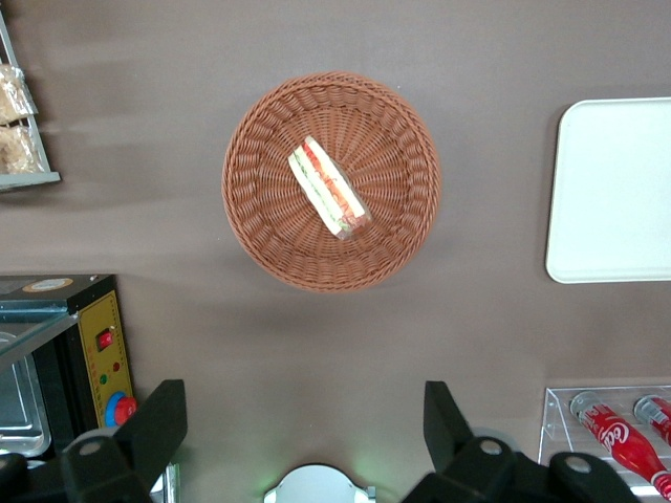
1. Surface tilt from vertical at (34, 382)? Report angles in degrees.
88
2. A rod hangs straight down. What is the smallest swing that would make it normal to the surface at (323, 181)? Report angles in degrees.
41
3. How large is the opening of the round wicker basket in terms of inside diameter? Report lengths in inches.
10.8
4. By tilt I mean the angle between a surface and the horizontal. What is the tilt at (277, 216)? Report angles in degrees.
3
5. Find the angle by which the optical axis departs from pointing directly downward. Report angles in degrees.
14
